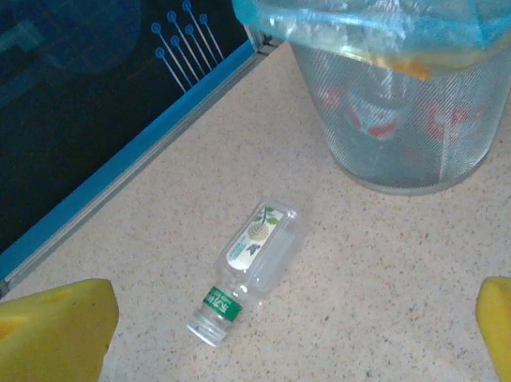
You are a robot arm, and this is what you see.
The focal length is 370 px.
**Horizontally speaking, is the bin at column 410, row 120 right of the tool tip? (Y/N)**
Y

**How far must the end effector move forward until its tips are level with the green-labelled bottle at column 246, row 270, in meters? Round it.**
0.22 m

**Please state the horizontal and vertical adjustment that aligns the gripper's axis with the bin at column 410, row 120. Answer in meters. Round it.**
right by 0.11 m and down by 0.04 m

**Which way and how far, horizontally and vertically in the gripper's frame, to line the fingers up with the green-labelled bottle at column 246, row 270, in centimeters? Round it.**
left by 5 cm and down by 20 cm

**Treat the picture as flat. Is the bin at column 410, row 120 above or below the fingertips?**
above

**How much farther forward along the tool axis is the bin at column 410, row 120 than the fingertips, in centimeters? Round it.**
25 cm

